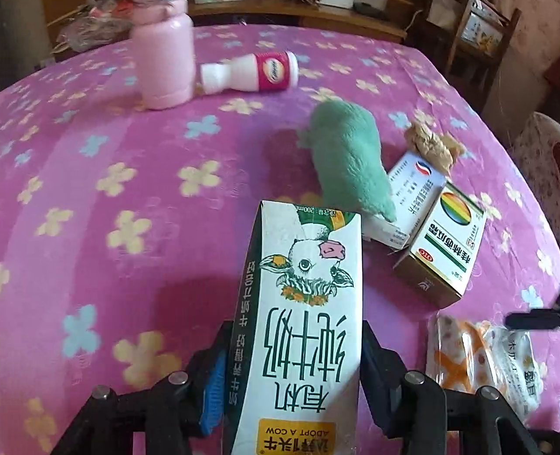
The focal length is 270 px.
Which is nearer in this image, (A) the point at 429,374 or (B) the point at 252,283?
(B) the point at 252,283

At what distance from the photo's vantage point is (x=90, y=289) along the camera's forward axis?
0.152 meters

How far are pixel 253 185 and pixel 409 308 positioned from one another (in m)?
0.150

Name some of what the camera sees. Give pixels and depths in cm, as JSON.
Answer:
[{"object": "pink flowered tablecloth", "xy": [76, 204], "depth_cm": 19.1}, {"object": "green cloth", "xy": [350, 160], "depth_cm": 17.3}, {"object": "bag", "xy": [481, 361], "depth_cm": 12.3}, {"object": "small yoghurt bottle", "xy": [259, 73], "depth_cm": 26.8}, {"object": "pink flask", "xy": [163, 64], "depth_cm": 22.6}]

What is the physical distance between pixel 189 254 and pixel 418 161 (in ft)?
0.708

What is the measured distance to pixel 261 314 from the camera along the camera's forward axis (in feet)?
0.300

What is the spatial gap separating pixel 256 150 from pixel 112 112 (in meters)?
0.214

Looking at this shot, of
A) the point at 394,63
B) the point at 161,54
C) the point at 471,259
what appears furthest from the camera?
the point at 394,63

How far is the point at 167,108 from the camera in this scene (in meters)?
0.273

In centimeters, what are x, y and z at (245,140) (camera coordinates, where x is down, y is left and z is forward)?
(-8.3, 3.3, 24.4)

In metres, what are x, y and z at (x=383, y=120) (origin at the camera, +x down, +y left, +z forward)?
(-0.135, -0.125, 0.295)

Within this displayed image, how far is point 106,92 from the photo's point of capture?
308 millimetres

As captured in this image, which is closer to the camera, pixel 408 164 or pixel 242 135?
pixel 408 164

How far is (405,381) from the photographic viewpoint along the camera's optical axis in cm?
6.7

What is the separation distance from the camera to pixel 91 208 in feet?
0.622

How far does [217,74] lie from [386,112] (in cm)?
21.5

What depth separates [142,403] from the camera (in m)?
0.064

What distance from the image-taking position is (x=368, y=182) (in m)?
0.167
